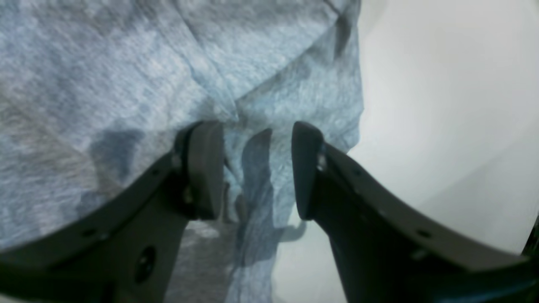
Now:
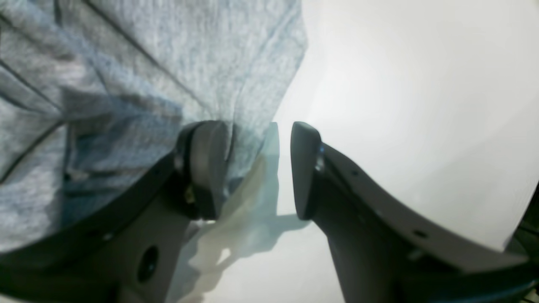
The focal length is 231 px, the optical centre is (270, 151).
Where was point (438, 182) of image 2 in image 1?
[446, 207]
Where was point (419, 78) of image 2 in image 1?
[422, 115]
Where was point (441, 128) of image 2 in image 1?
[445, 158]
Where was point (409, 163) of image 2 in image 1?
[418, 188]
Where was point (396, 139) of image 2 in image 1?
[405, 165]
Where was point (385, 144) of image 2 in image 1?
[395, 169]
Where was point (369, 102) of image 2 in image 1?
[380, 133]
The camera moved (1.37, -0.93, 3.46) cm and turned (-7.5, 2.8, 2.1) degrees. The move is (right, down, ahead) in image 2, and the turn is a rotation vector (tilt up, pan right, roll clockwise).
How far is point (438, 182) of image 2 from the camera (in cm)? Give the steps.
Same point in image 1: (446, 207)
Lens distortion: small
Without the rotation = (446, 207) rotated by (7.5, -2.8, -2.1) degrees = (427, 169)
Shift in y = 169 − 182 = -13 px
Pixels from centre = 169 − 151 = 18 px
Depth = (focal length × move down − pixels from centre × move ahead) / shift = (231 × (-0.93) − 18 × 3.46) / (-13) = (-214.83 − 62.28) / (-13) = -277.11 / (-13) = 21.3 cm
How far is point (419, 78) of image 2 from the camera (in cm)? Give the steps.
Same point in image 1: (422, 115)
Lens distortion: small
Without the rotation = (422, 115) rotated by (7.5, -2.8, -2.1) degrees = (409, 79)
Shift in x = 409 − 419 = -10 px
Pixels from centre = 409 − 270 = 139 px
Depth = (focal length × move right − pixels from centre × move ahead) / shift = (231 × 1.37 − 139 × 3.46) / (-10) = (316.47 − 480.94) / (-10) = -164.47 / (-10) = 16.4 cm
